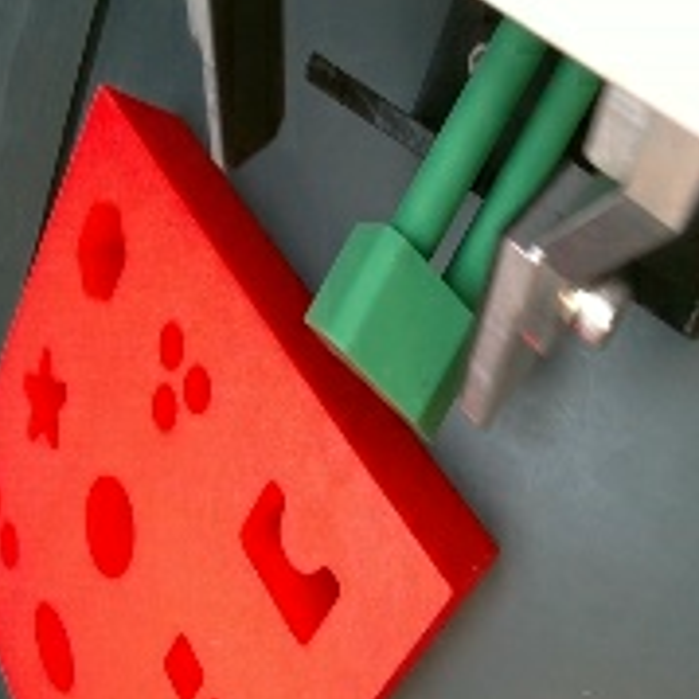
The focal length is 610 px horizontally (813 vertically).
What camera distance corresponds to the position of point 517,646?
0.757 feet

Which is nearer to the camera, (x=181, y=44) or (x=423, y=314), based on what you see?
(x=423, y=314)

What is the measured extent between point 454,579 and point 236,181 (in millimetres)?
181

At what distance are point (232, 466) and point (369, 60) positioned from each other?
141 mm

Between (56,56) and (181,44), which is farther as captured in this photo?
(56,56)

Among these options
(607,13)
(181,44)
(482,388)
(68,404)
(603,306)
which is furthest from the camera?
(181,44)

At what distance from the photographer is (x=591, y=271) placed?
0.104 metres

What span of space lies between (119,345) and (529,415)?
17.7cm

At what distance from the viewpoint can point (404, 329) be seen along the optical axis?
14.8cm

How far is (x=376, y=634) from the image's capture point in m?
0.205

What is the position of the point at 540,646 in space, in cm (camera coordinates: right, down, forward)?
(7.0, 8.2, 22.6)

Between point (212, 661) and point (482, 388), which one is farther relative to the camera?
point (212, 661)

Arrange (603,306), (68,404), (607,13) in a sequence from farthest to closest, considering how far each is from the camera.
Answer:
1. (68,404)
2. (603,306)
3. (607,13)

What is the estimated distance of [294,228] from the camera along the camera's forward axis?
283 mm

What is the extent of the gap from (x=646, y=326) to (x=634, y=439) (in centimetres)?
2.9

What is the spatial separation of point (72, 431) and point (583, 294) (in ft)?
0.837

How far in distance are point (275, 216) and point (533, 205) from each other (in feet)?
0.620

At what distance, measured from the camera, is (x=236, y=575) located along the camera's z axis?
236mm

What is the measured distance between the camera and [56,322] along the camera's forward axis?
0.968 feet

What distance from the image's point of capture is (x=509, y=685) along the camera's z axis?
23.2 cm

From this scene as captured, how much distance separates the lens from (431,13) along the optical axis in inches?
9.82

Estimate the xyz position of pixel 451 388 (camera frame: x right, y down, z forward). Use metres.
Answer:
(0.026, 0.008, 0.160)

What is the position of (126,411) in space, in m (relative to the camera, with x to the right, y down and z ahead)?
(-0.100, 0.021, 0.269)
